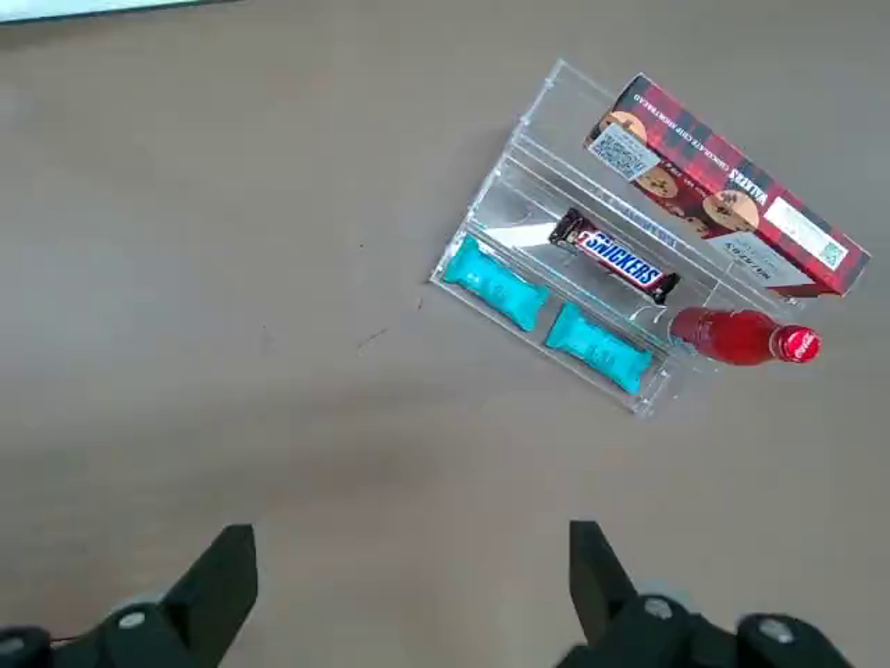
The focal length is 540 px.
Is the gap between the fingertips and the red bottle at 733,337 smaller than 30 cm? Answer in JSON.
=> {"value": false}
